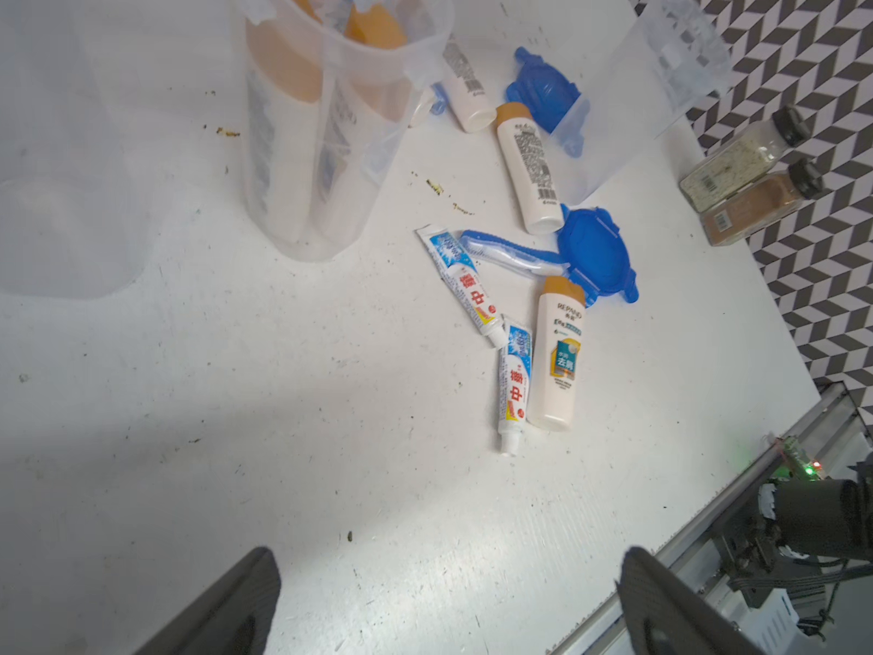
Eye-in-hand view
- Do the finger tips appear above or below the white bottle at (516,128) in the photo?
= below
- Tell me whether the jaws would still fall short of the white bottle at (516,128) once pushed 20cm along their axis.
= yes
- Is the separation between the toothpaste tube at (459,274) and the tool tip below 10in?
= yes
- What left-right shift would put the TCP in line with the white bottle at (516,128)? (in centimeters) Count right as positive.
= +8
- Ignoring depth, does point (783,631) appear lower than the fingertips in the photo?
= yes
